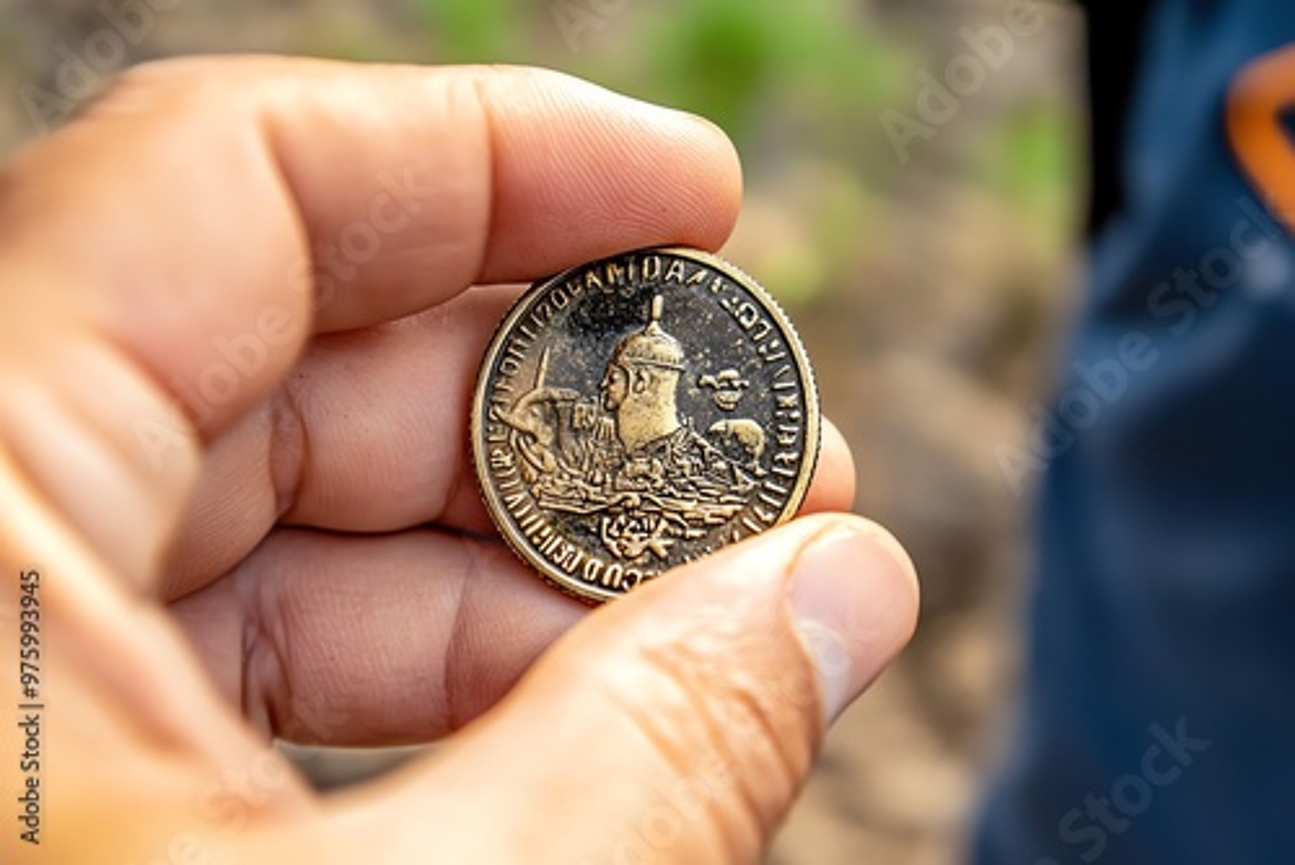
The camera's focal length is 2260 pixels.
How wide does the hand have to open to take the ancient coin at <641, 418>, in centimeters?
About 3.0cm.

What's the distance to the ancient coin at <641, 418> from the camera position, in centimeters?
About 19.1cm.

